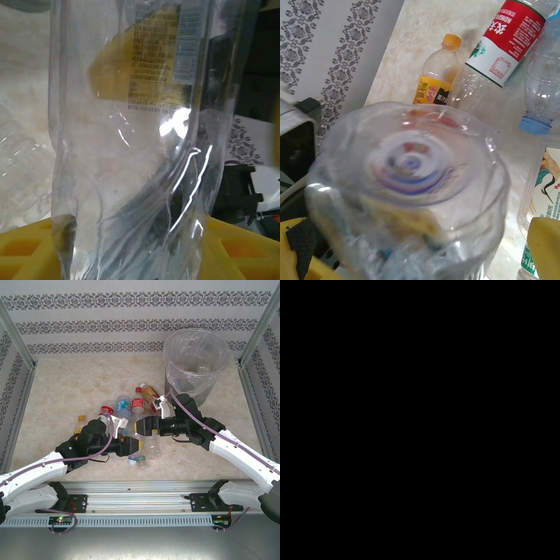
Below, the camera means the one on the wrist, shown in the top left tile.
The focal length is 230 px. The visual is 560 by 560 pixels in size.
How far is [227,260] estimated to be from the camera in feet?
0.199

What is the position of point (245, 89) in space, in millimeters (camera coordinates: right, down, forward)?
(58, -28, 128)

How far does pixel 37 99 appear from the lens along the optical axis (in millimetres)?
306

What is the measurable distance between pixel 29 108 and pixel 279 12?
0.279m

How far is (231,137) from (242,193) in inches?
13.97

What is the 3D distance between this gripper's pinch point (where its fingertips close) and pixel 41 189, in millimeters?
206

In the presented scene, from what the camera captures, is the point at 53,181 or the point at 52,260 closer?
the point at 52,260

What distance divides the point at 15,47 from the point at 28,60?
0.022 metres

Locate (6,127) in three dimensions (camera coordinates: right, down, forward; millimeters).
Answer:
(-157, -15, 260)

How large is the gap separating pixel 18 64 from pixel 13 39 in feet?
0.135

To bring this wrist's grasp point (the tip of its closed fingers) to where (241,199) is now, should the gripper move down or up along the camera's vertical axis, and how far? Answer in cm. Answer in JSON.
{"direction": "down", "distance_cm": 5.5}

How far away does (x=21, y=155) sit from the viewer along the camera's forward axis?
0.261 meters

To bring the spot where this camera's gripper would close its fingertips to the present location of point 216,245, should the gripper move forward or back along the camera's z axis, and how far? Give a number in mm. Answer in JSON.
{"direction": "back", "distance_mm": 26}

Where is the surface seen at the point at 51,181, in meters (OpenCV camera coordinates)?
(-0.109, 0.052, 0.277)

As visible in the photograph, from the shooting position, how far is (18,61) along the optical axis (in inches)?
11.99

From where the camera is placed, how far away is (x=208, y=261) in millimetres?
65

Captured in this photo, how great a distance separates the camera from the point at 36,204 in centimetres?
25.4

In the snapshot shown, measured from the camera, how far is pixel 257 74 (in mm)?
120

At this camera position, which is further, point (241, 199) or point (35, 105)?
point (241, 199)

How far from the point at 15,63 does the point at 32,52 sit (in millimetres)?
40

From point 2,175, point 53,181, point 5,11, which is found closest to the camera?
point 2,175

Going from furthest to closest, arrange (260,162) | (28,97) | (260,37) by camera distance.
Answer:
(260,162) → (28,97) → (260,37)

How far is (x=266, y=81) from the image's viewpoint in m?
0.117

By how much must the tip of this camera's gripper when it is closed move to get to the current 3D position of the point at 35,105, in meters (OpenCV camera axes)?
(-0.136, -0.081, 0.207)

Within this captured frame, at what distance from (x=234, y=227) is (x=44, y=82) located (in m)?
0.320

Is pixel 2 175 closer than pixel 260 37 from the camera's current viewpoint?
No

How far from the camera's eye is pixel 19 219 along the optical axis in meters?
0.234
